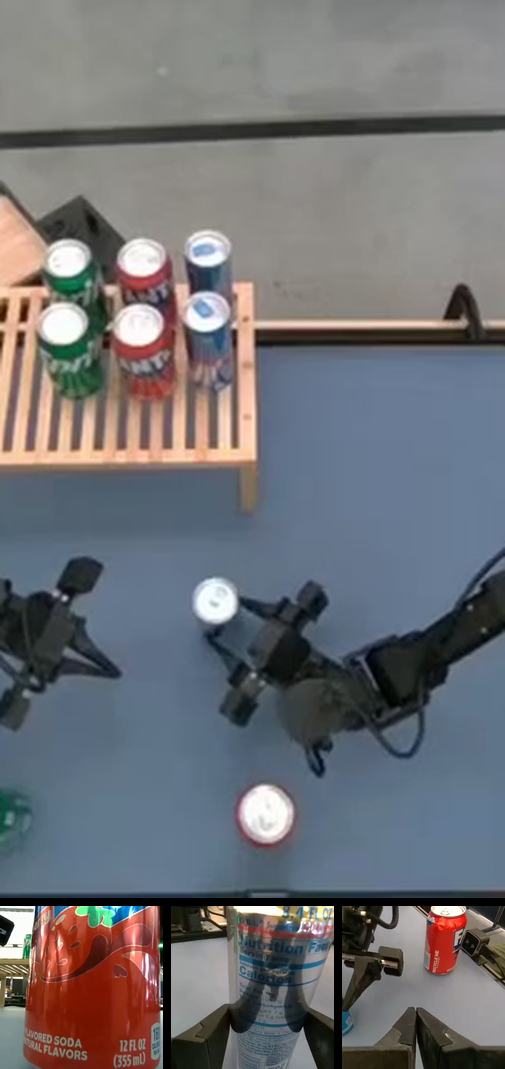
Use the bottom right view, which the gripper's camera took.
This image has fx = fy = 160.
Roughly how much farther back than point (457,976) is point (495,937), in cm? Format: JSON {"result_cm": 160.8}
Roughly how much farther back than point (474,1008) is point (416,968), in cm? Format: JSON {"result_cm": 5.7}
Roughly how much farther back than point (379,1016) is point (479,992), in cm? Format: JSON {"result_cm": 5.0}
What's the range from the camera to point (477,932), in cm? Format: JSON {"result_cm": 34.2}
